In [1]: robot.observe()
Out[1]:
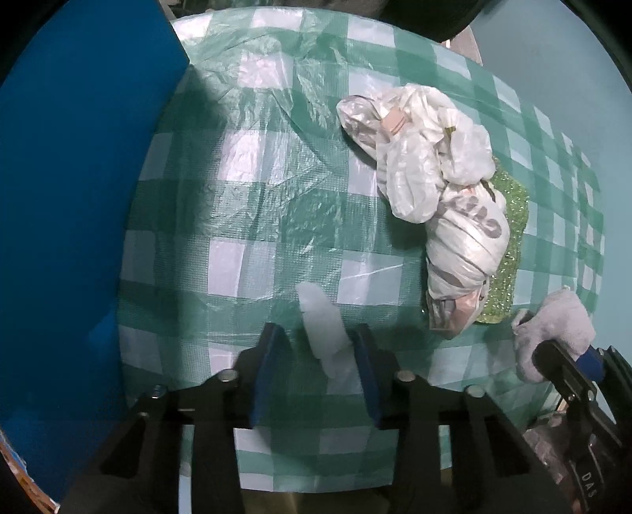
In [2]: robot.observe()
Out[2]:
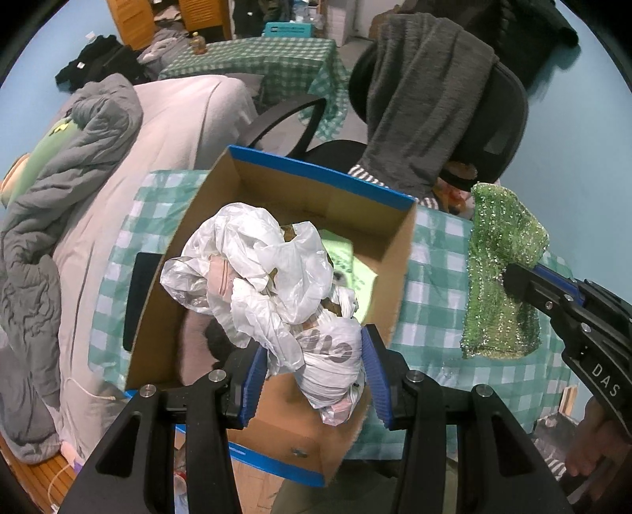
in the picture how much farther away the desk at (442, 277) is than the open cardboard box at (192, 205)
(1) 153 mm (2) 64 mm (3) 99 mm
3
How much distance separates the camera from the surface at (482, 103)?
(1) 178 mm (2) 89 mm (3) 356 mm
3
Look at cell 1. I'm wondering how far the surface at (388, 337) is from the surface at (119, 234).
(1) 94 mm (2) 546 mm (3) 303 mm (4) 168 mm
4
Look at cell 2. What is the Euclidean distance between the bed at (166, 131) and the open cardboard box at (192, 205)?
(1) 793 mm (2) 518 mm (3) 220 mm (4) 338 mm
1
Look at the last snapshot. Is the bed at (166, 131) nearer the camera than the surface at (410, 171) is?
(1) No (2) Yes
1
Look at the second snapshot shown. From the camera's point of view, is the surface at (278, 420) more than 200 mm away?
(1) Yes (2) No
1
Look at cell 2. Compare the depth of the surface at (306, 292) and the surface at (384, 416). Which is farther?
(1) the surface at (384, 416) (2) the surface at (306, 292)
2
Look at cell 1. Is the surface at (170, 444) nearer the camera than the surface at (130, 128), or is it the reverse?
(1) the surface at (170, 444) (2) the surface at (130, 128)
1
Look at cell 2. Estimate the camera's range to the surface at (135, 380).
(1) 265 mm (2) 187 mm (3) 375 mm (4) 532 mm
2
